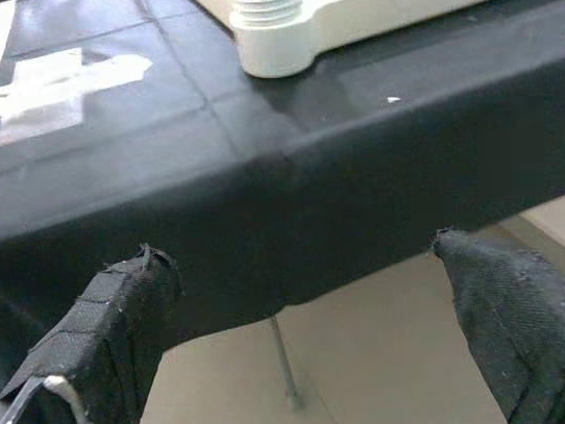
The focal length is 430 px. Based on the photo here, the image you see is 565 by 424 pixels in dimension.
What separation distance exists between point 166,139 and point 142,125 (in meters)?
0.030

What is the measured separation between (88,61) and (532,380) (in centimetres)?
41.9

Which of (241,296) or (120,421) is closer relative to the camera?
(120,421)

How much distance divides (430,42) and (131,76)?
24.0cm

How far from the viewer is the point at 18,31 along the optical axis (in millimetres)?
474

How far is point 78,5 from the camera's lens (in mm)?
515

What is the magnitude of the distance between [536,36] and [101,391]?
0.357 m

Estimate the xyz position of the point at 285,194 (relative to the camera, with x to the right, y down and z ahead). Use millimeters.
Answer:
(2, -10, 249)

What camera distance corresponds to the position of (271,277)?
0.278 metres

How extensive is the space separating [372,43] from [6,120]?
0.288m

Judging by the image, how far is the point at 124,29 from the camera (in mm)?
434

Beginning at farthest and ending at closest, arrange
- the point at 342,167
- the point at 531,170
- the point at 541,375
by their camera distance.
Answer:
the point at 531,170 > the point at 342,167 > the point at 541,375

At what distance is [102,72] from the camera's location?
36.4 cm

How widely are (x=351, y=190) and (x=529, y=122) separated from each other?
0.131 meters

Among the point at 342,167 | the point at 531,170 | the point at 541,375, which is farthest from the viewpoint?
the point at 531,170

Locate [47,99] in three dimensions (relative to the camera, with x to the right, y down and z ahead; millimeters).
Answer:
(-189, -91, 339)

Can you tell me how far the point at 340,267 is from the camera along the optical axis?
0.952ft

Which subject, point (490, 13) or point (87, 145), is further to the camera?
point (490, 13)

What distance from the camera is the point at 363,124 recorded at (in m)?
0.262

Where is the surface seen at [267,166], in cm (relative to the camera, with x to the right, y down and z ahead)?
(-0.9, -2.7, 24.8)

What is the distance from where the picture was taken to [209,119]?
0.284 meters

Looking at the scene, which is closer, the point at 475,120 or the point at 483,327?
the point at 483,327

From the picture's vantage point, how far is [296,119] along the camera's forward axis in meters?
0.273
